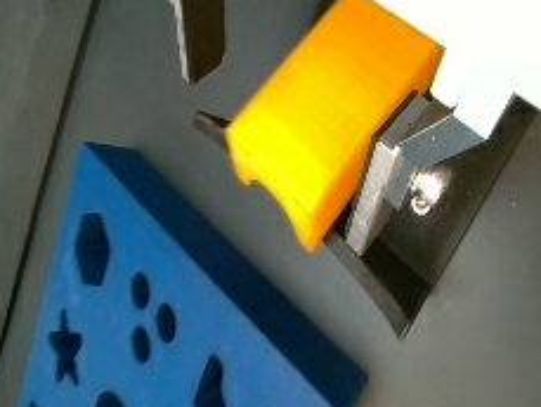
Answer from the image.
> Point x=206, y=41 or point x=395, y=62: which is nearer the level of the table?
It's point x=395, y=62.
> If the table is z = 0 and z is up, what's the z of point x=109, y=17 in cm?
It's 0.0 centimetres up.
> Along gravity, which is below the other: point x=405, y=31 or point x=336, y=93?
It's point x=405, y=31.
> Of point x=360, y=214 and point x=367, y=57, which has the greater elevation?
It's point x=360, y=214.
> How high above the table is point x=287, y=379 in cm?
It's 4.9 centimetres up.
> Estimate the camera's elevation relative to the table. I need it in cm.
The camera is at 21.6 centimetres.
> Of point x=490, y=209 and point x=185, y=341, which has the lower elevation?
Point x=490, y=209 is lower.
